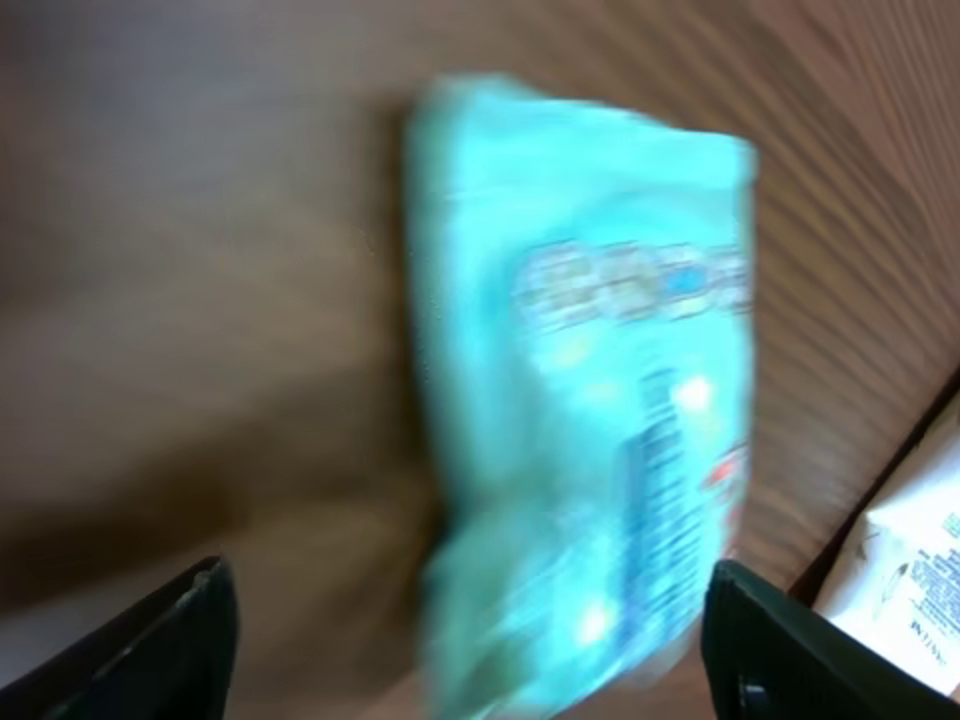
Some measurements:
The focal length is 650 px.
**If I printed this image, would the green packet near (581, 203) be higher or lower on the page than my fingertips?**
Higher.

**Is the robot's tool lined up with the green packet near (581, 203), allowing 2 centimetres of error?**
Nope.

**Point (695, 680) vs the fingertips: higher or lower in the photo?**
Lower.

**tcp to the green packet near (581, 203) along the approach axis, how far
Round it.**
2 inches.

